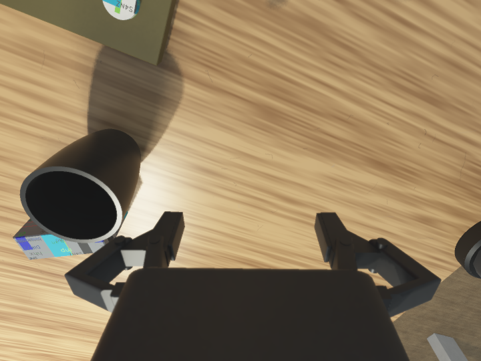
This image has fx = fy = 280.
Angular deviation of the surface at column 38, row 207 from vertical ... 0 degrees
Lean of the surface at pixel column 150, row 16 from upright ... 90 degrees
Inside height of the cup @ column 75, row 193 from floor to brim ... 7 cm
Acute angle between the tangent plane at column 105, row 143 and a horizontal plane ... 84 degrees
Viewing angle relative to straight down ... 32 degrees
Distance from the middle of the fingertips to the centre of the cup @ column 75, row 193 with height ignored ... 11 cm
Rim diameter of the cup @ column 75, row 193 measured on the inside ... 6 cm
